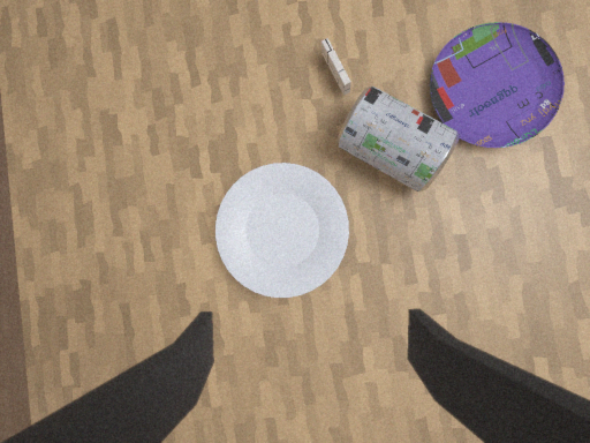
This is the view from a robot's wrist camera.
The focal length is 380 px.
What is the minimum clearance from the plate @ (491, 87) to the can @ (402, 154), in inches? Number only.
0.5
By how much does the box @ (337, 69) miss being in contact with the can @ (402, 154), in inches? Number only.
0.9
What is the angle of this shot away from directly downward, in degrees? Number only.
7
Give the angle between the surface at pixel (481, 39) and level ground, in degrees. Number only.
19
